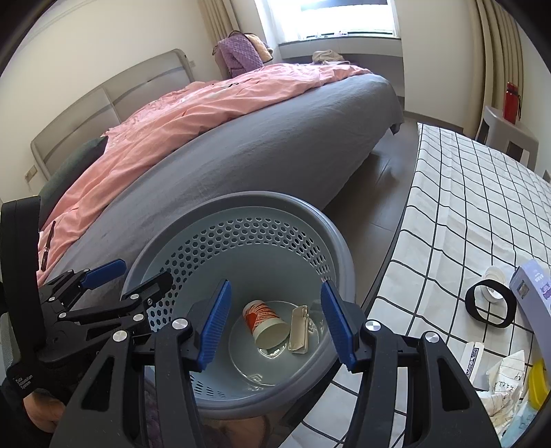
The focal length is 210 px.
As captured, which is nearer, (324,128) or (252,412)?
(252,412)

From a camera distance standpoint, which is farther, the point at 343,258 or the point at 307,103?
the point at 307,103

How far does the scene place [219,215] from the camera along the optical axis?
0.294 meters

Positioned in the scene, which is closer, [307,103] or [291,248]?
[291,248]

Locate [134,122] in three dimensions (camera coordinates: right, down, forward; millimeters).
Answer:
(-1183, -912, 1305)

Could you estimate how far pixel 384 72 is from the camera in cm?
147.9

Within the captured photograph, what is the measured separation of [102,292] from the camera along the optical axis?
234mm

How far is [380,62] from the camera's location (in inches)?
55.87

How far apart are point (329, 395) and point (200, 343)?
108 millimetres

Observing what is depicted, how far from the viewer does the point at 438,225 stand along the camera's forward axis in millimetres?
187

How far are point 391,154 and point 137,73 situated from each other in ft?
7.793

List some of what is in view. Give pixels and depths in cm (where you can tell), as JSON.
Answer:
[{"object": "checked tablecloth", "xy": [465, 206]}, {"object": "red-and-white paper cup", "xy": [263, 322], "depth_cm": 34.1}, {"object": "small green-and-white carton", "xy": [299, 329], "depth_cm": 35.4}, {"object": "lilac box", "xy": [532, 286]}, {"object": "grey perforated bin", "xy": [330, 241], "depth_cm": 19.5}, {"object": "black ring", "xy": [490, 307]}]

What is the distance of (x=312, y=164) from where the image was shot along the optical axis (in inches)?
18.97

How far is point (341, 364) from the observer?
0.130m

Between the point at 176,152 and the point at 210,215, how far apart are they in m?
0.213

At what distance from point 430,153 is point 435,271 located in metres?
0.227

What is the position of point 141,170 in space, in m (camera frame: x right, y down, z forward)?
(-0.287, -0.131, 0.374)

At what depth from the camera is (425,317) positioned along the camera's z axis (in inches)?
5.25
